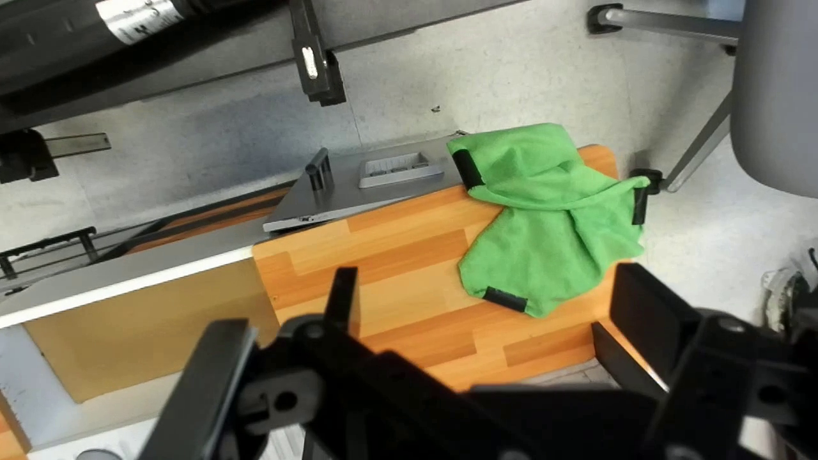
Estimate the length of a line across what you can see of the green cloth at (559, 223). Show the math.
Actual size ~ 19.3 cm
Endpoints: (550, 123), (566, 300)
Size in pixels = sqrt((566 - 550)**2 + (300 - 123)**2) = 178 px
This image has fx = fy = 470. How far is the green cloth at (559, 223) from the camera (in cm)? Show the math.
Distance = focal length * actual size / size in pixels = 470 * 19.3 / 178 = 51.0 cm
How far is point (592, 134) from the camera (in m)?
1.112
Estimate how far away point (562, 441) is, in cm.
8.2
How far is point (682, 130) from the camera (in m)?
1.129
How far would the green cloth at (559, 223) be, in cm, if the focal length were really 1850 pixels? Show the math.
Distance = focal length * actual size / size in pixels = 1850 * 19.3 / 178 = 200.6 cm
